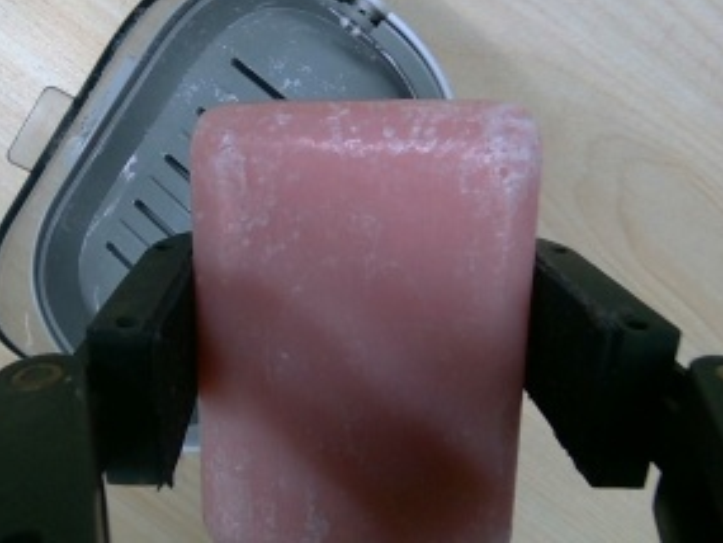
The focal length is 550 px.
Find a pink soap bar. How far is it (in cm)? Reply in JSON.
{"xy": [366, 199], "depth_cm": 7.6}
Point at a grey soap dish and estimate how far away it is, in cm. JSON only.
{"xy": [254, 29], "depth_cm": 14.6}
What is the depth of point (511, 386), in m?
0.081
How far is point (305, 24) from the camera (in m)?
0.143
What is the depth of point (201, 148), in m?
0.079
